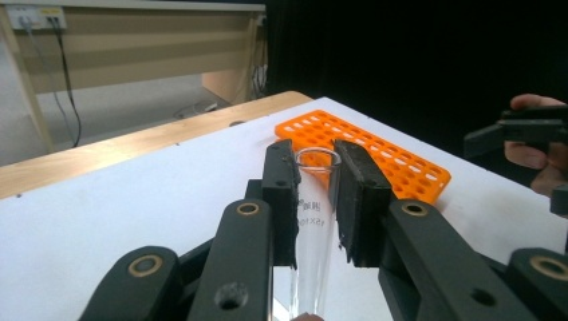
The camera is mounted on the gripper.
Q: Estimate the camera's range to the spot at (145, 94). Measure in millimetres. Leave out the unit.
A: 2087
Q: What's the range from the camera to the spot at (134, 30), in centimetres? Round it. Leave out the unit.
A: 137
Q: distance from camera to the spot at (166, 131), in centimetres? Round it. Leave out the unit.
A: 53
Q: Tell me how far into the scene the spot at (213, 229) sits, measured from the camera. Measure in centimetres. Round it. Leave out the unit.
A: 33
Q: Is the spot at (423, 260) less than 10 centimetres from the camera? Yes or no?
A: Yes
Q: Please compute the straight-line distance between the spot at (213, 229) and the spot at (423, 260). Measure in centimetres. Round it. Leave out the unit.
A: 30
